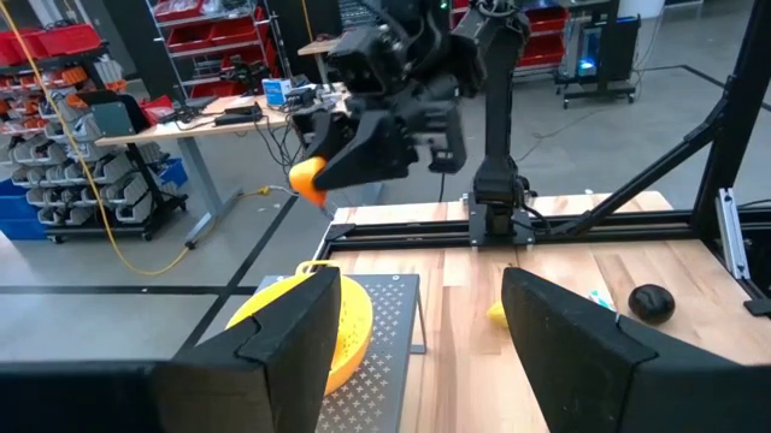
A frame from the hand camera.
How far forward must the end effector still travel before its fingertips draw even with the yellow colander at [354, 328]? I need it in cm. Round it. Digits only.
22
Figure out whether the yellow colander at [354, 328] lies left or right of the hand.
left
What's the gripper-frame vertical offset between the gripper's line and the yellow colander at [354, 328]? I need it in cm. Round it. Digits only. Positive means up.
-17
